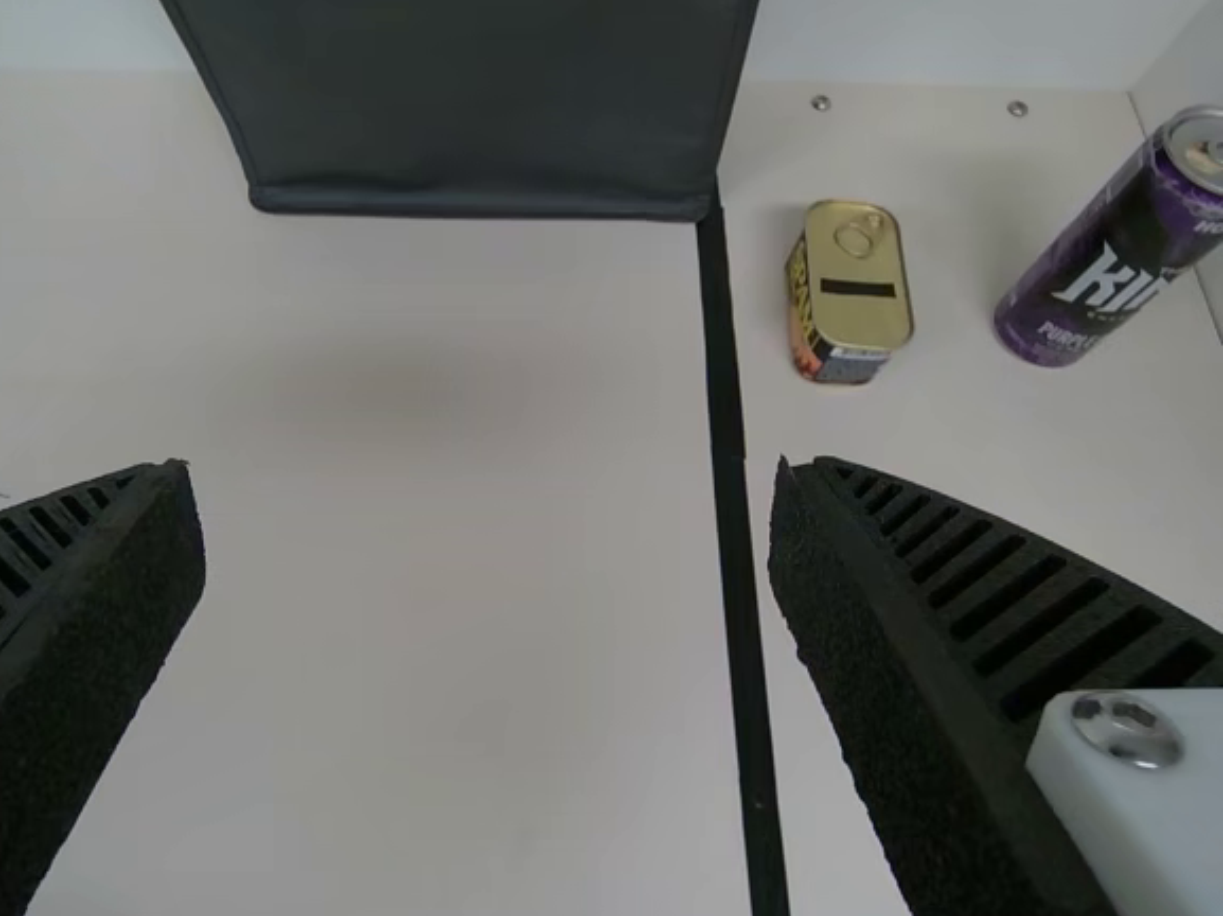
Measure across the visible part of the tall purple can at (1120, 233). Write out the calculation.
True span ≈ 5.4 cm
Edge pixels: (1090, 203), (1168, 281)
Span in the image = √((1168 − 1090)² + (281 − 203)²) = 110 px
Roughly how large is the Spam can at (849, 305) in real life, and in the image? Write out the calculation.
True span ≈ 10.9 cm
Edge pixels: (845, 201), (853, 381)
Span in the image = √((853 − 845)² + (381 − 201)²) = 180 px
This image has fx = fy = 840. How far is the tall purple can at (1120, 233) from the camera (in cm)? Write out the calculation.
Distance = focal length × true span / span in the image = 840 × 5.4 / 110 = 41.2 cm
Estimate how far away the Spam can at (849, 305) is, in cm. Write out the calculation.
Distance = focal length × true span / span in the image = 840 × 10.9 / 180 = 50.9 cm
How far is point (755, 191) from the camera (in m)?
0.557
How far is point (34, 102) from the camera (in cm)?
58.2
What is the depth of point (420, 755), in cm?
40.5
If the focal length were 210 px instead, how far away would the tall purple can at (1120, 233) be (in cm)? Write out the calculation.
Distance = focal length × true span / span in the image = 210 × 5.4 / 110 = 10.3 cm
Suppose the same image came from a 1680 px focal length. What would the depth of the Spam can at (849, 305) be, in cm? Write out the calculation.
Distance = focal length × true span / span in the image = 1680 × 10.9 / 180 = 101.7 cm
